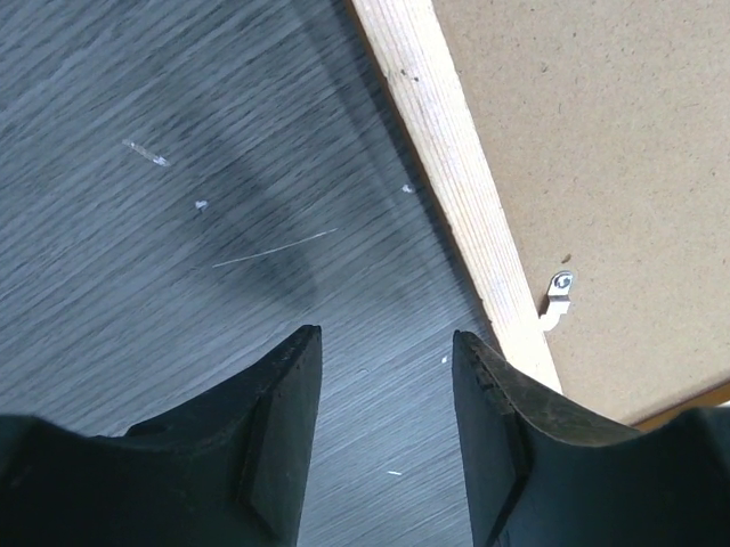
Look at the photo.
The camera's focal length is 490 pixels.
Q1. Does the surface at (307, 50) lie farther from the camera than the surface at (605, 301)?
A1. no

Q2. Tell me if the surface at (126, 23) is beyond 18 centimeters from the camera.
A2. no

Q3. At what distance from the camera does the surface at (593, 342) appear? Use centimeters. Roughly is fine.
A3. roughly 17 centimeters

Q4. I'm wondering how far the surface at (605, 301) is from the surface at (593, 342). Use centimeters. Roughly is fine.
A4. roughly 2 centimeters

